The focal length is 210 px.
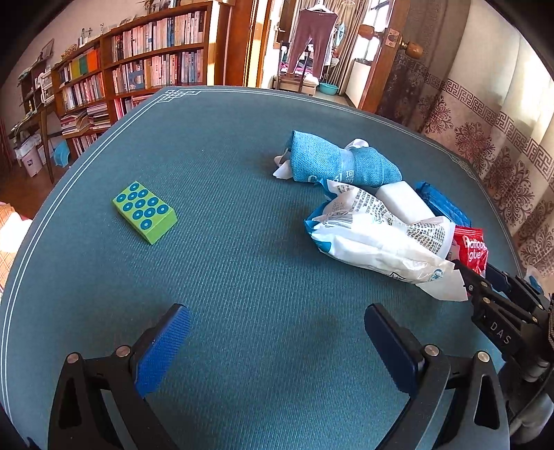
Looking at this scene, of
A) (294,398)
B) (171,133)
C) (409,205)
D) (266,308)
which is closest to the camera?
(294,398)

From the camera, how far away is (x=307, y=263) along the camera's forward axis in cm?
15.0

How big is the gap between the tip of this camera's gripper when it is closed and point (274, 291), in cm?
0.7

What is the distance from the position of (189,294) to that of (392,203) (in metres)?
0.17

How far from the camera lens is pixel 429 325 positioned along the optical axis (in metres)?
0.13

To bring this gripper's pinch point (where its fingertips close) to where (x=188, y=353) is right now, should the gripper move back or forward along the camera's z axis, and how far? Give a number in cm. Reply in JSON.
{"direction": "back", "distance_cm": 2.4}

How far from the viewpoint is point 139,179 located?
17.4 centimetres

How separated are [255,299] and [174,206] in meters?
0.10

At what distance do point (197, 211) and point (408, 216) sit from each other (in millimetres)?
174

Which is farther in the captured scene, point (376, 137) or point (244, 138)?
point (376, 137)

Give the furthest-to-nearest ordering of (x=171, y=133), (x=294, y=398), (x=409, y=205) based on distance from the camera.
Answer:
1. (x=171, y=133)
2. (x=409, y=205)
3. (x=294, y=398)

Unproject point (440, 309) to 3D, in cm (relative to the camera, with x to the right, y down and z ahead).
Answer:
(14.3, 5.7, 14.2)

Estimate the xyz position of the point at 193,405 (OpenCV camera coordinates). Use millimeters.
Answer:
(-48, 92, 89)

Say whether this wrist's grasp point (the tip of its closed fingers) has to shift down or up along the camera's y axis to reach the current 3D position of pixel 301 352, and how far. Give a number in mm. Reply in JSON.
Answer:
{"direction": "down", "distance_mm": 30}

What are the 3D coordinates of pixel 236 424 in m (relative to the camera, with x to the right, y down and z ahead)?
(-0.024, 0.101, 0.087)

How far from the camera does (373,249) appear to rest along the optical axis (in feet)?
0.40

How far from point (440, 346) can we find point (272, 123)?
0.31 m

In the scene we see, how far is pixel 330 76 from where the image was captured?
295.6 cm

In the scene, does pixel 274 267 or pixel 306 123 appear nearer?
pixel 274 267

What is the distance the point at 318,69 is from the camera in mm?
1760

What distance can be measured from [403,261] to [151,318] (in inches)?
6.52

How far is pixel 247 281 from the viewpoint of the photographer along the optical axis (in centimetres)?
13.7

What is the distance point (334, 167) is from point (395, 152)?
0.18 meters

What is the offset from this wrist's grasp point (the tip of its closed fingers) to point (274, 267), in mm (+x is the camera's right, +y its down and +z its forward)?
(-3, -19, 15)

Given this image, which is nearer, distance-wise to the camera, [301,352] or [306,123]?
[301,352]

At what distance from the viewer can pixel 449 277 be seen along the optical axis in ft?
0.38

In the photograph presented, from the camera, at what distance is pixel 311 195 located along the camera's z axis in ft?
0.61
